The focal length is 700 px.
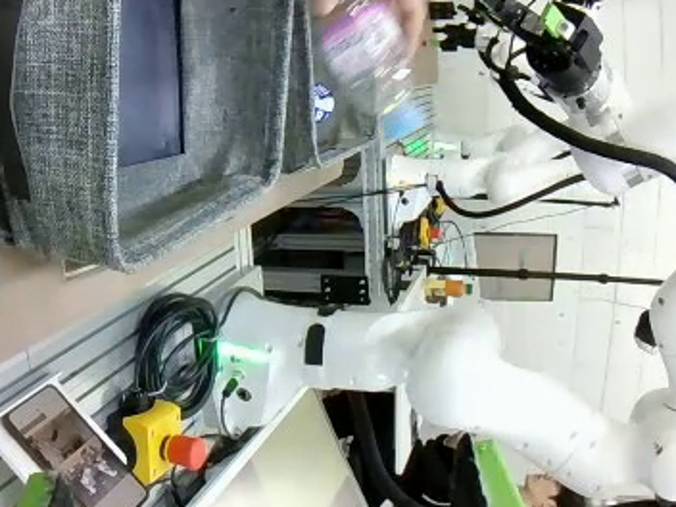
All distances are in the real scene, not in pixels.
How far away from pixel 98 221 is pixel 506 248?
2.39 metres

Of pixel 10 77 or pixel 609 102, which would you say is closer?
pixel 10 77

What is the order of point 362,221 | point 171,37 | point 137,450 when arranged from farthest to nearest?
point 362,221 → point 137,450 → point 171,37

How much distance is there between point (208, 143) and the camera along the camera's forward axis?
2.041 ft

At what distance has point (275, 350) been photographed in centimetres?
94.0

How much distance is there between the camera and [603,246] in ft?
10.95

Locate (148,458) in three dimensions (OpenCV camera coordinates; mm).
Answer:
(-206, 226, 726)

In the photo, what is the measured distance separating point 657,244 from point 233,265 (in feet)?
9.23

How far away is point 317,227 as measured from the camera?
7.508 ft

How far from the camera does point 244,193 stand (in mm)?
579

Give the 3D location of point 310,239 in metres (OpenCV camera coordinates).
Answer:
(-0.089, -0.047, 2.281)

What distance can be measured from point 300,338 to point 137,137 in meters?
0.47

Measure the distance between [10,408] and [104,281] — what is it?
0.18m

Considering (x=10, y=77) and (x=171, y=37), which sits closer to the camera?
(x=10, y=77)

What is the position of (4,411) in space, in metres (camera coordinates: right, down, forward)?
(-0.299, 0.143, 0.568)

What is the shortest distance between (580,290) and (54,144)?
3365mm

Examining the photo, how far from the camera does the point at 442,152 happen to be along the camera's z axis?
94.67 inches

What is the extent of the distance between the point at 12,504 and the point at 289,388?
45.2 centimetres

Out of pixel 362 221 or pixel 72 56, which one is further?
pixel 362 221

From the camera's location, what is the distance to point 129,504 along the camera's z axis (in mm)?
607

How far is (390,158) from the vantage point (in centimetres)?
207.4

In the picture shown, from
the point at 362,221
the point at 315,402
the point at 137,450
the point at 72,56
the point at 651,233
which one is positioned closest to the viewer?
the point at 72,56

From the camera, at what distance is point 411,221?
2.12m
